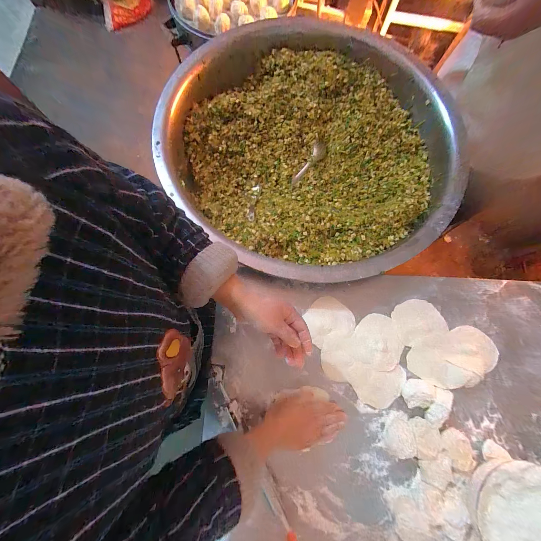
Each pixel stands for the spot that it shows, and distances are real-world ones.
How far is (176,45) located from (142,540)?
61.60 inches

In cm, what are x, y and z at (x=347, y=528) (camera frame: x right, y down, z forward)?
(13.9, 46.7, 41.2)

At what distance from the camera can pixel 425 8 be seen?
148.9 cm

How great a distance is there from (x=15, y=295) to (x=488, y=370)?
70.8 cm

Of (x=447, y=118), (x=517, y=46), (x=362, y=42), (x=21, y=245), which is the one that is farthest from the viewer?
(x=362, y=42)

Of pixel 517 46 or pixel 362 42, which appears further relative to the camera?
pixel 362 42

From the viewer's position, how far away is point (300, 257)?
0.552m

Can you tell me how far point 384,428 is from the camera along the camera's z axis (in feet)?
1.468

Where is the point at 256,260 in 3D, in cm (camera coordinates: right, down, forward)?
(-2.8, -2.0, 45.6)

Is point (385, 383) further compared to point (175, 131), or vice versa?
point (175, 131)

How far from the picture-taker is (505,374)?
1.590 feet

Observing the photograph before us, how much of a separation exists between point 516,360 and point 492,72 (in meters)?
0.633

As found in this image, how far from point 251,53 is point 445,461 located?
1.069 meters

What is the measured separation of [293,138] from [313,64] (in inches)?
8.46

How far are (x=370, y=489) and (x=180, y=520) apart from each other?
0.364 m

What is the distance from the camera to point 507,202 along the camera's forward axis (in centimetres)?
126.9

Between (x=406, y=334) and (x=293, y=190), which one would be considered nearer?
(x=406, y=334)

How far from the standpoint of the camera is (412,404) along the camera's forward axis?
449mm

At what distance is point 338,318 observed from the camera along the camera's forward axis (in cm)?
48.5

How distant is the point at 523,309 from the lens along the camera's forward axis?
1.681 feet

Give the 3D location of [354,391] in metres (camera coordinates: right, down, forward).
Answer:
(0.170, 0.247, 0.463)

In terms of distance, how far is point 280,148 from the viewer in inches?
25.93

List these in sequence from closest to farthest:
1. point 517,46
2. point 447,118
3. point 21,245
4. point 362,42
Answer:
1. point 21,245
2. point 517,46
3. point 447,118
4. point 362,42
